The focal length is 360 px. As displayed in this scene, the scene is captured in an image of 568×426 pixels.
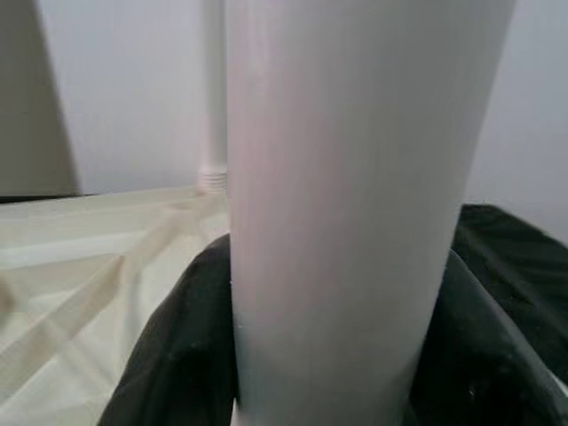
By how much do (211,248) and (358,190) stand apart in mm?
37

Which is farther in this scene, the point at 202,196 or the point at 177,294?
the point at 202,196

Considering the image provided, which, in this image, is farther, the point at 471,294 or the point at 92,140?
the point at 92,140

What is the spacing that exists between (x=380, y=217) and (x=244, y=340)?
3.1 centimetres

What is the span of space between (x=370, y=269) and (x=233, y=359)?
0.030 meters

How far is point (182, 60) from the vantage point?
415 mm

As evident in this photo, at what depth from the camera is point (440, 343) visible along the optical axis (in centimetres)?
5.8

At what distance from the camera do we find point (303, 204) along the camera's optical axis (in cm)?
5.2

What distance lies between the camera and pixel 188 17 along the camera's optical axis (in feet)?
1.328

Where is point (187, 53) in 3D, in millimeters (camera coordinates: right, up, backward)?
(-111, 179, -413)

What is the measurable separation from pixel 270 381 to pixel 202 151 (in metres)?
0.404

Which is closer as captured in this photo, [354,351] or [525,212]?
[354,351]

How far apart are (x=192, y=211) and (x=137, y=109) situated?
0.143 meters

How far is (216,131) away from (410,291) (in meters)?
0.408

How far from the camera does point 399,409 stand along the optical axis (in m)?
0.064

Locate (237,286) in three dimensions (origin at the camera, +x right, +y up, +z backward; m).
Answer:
(-0.008, -0.013, -0.061)

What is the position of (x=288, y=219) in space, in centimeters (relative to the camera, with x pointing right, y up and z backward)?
(0.1, -0.2, -5.3)

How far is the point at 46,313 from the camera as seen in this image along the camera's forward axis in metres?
0.343

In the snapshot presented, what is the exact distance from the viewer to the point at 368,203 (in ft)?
0.168

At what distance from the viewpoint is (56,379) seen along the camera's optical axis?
271 mm

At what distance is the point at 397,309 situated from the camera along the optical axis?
0.055 m
